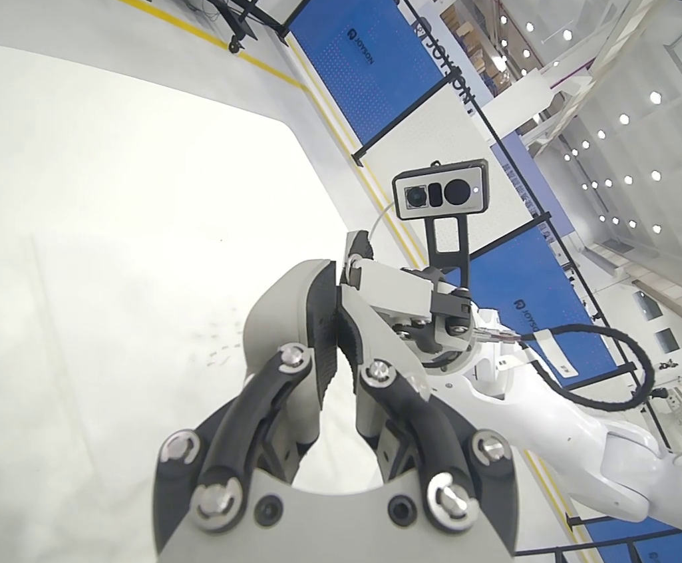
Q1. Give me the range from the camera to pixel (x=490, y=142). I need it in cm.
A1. 258.3

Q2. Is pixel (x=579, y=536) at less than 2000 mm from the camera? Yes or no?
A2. No

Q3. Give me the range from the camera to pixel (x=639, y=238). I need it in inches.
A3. 208.6

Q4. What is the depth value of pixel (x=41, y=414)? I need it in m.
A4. 0.188

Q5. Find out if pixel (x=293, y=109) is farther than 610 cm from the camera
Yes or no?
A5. No

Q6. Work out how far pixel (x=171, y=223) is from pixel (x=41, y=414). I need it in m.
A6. 0.205

